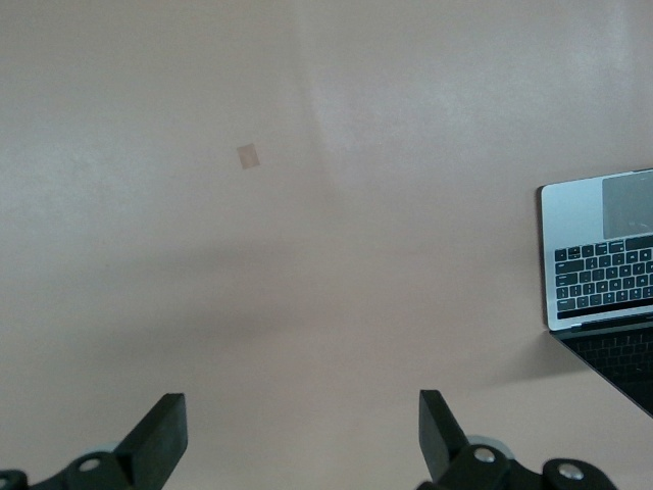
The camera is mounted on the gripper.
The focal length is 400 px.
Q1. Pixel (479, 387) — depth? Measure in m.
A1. The depth is 0.588 m.

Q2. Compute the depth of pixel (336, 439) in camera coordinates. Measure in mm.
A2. Pixel (336, 439) sits about 602 mm away.

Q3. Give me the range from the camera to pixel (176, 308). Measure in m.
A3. Depth: 0.562 m.

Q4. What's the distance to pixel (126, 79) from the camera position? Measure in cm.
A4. Maybe 50.3 cm.

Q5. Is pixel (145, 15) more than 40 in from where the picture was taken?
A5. no

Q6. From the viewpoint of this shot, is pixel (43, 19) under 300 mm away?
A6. no

